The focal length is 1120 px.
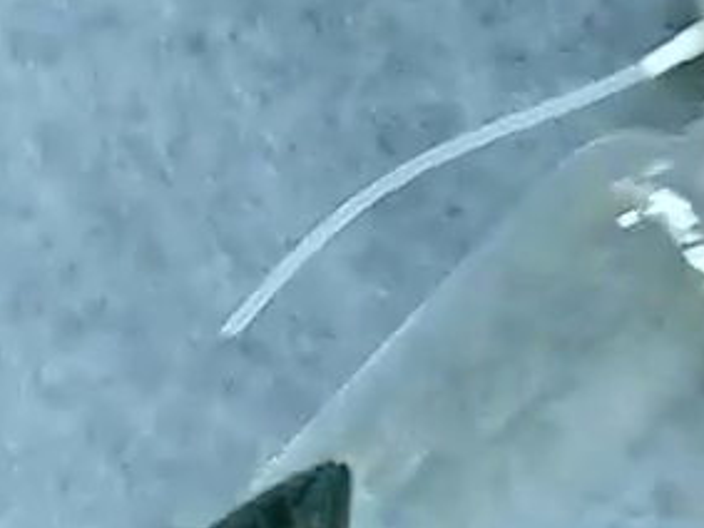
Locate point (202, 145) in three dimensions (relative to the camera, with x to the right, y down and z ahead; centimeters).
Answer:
(-2.9, -2.3, 22.1)

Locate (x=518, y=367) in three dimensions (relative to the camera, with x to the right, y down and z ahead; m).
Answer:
(0.032, 0.020, 0.210)

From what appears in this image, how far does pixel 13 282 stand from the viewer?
0.738 feet

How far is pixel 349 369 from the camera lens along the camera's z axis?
0.215 meters

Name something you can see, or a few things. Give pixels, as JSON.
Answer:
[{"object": "clear bottle", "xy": [508, 357]}]

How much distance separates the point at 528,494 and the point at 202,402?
65 millimetres

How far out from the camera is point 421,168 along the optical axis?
0.704ft

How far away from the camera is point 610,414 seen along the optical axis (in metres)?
0.207

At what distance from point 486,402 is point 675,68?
0.239ft

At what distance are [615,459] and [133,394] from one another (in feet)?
0.306

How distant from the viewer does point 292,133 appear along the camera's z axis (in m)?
0.218

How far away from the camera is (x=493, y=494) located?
0.210 meters

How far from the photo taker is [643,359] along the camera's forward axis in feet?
0.679

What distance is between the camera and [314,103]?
0.716 feet
